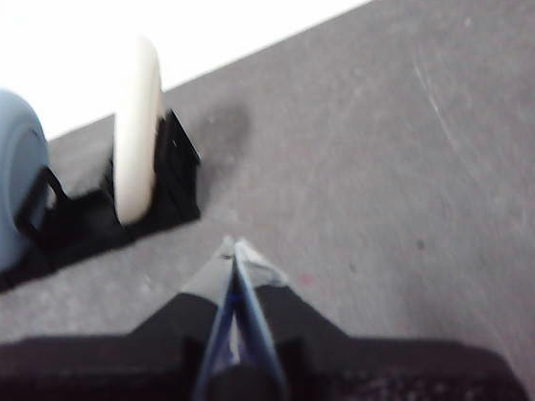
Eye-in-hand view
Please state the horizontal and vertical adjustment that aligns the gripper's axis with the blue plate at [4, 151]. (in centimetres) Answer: 22.3 centimeters to the left; 6.4 centimeters down.
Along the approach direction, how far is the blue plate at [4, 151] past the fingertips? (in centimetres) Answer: Roughly 28.5 centimeters.
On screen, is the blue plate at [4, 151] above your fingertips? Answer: Yes.
